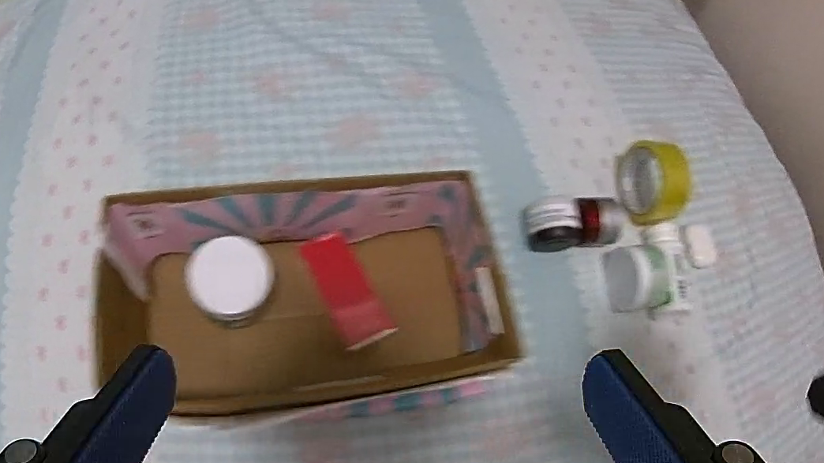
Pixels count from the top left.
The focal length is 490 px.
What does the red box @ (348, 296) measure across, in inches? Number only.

1.9

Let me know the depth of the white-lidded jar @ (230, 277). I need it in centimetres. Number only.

39.6

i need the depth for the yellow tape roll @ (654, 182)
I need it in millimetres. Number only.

499

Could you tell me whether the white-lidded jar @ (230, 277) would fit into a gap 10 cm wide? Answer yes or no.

yes

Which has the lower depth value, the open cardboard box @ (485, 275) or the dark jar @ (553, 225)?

open cardboard box

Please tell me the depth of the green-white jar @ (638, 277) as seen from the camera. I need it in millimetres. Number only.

456

